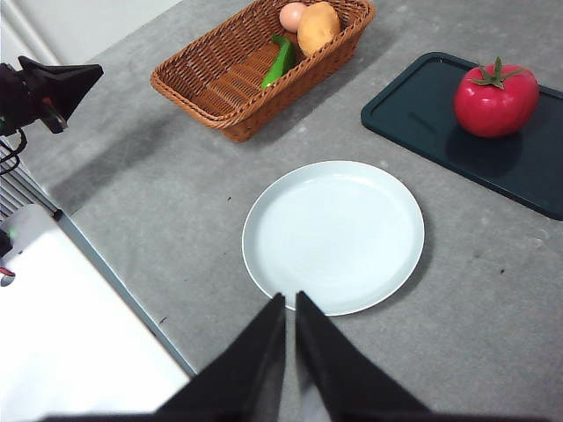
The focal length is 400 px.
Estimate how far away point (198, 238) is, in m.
0.45
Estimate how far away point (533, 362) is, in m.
0.31
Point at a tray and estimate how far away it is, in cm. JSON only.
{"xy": [413, 120], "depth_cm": 48.4}
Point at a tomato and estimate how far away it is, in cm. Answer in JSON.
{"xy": [494, 98], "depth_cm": 39.8}
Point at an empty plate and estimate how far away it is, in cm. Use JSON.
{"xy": [290, 229], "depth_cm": 42.9}
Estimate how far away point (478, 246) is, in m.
0.38
